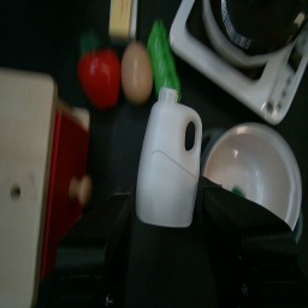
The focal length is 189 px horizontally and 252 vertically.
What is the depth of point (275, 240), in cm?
7.1
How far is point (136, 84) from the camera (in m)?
0.222
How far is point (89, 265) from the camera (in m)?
0.069
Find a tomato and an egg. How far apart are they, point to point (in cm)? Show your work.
Tomato: at (100, 75), depth ≈ 21.5 cm
Egg: at (136, 72), depth ≈ 22.1 cm
Difference across the image ≈ 4.1 cm
Depth difference = 22.1 − 21.5 = 0.6 cm
Straight-line distance = √(difference across the image² + depth difference²) = √(4.1² + 0.6²) = 4.1 cm
